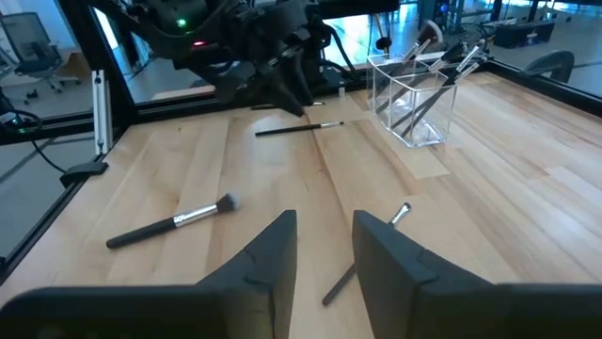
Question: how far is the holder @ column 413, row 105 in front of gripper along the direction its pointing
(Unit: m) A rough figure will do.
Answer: 0.30

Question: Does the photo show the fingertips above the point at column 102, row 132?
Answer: no

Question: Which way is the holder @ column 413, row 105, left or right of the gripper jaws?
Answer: right

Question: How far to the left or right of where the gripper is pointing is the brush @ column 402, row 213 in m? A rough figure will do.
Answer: right 0.09

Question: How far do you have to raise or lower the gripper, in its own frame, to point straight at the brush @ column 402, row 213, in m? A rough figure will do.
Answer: down 0.09

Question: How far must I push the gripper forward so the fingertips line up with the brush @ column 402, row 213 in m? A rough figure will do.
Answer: 0.17

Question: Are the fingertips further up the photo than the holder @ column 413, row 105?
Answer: no

